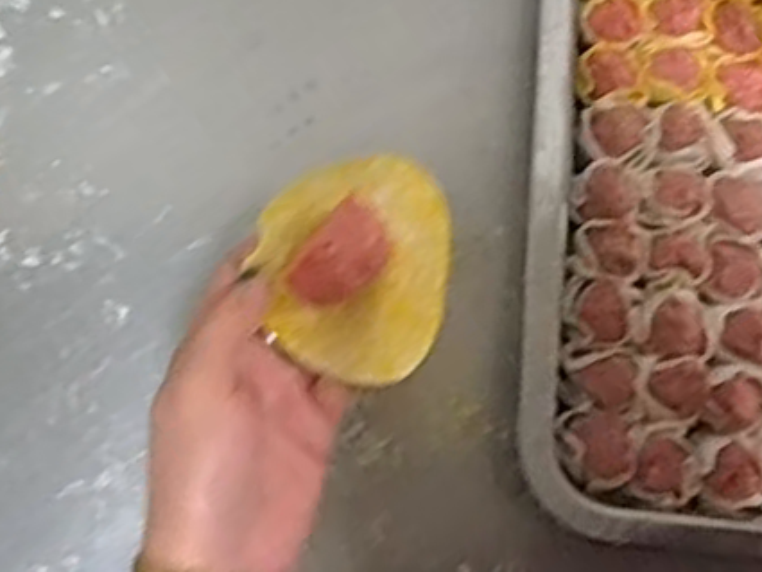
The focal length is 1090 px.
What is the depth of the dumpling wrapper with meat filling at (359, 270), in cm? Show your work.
Edges: (367, 156), (367, 388)
Physical span ≈ 8.6 cm
Span in the image = 388 - 156 = 232 px
Distance from the camera = focal length · physical span / span in the image = 1090 · 8.6 / 232 = 40.4 cm
